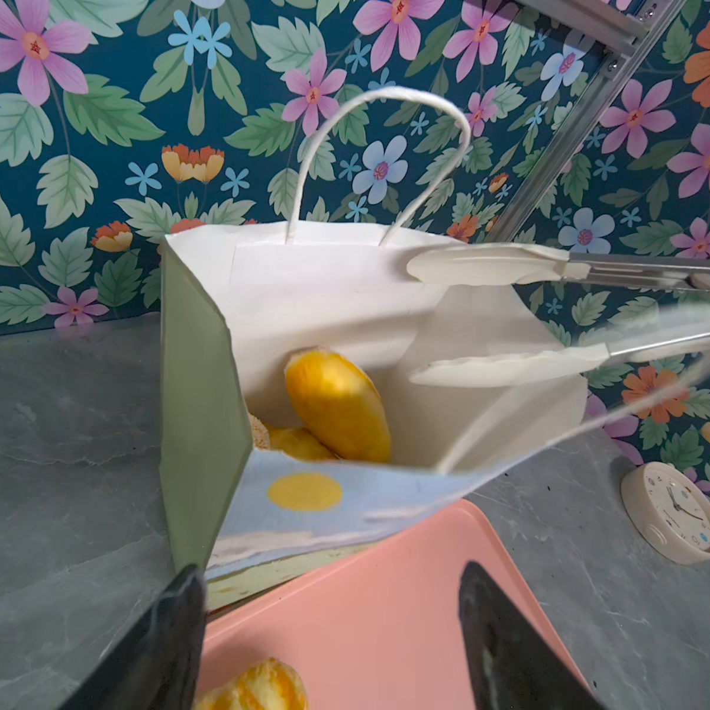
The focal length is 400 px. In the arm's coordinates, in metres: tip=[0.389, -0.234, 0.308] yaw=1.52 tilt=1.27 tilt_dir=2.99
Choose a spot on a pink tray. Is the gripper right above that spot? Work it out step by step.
Pink tray: pixel (360, 625)
Going straight down, the gripper lands: below the image
Error right in the image ~ 0.123 m
Error up in the image ~ 0.063 m
Image right, in the arm's axes = (cos(yaw), sin(yaw)) = (cos(1.52), sin(1.52)) = (0.051, 0.999)
Image up, in the arm's axes = (-sin(yaw), cos(yaw)) = (-0.999, 0.051)
Move = error right * image right + error up * image up = 0.123 * (0.051, 0.999) + 0.063 * (-0.999, 0.051) = (-0.057, 0.126) m
Target = tip + move = (0.389, -0.234) + (-0.057, 0.126) = (0.332, -0.108) m
Distance to move = sqrt((-0.057)**2 + 0.126**2) = 0.138 m
Lined up (within 0.02 m)? 0.138 >= 0.02, so no
